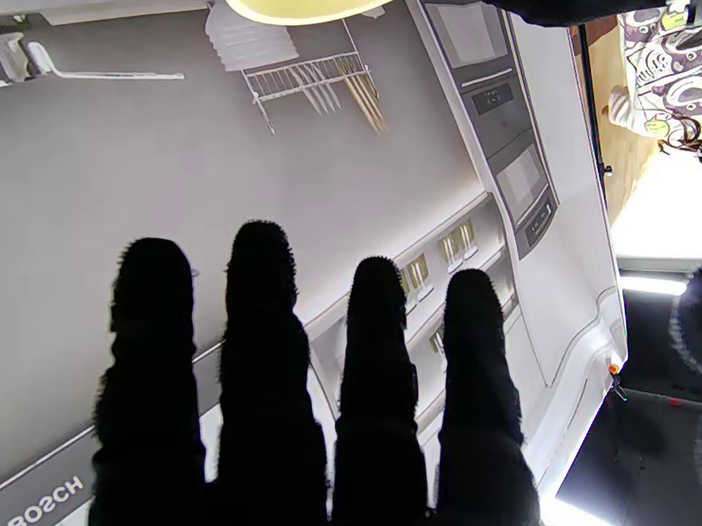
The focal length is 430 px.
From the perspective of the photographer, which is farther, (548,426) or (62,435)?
(548,426)

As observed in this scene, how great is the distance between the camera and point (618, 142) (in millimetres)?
2367

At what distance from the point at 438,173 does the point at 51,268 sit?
57.7cm

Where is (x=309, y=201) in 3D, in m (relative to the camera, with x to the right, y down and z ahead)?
(-0.052, -0.076, 0.532)

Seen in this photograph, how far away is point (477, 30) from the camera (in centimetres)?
93.2

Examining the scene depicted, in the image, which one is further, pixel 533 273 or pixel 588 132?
pixel 588 132

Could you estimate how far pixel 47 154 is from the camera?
0.366m

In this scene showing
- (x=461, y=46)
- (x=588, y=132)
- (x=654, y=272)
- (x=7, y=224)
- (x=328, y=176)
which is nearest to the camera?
(x=7, y=224)

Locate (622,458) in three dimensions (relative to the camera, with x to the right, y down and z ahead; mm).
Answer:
(1263, 910, 2043)

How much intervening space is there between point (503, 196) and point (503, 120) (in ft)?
0.602

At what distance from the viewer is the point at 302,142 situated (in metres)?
0.533

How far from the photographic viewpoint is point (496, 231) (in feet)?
2.823

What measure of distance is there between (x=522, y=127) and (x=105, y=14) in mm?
891

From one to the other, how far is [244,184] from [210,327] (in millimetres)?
159

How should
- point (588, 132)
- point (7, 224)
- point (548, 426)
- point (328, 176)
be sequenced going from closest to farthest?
point (7, 224)
point (328, 176)
point (548, 426)
point (588, 132)

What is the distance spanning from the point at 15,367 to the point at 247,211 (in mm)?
251

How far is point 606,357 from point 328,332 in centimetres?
98.6

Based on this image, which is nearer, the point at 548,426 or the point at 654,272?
the point at 548,426

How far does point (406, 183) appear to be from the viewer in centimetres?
67.1

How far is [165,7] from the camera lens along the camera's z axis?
1.438ft

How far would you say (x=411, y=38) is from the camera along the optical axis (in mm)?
726

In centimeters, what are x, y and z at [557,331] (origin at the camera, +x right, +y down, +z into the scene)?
(48.3, 16.1, 102.4)

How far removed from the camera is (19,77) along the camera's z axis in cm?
35.7
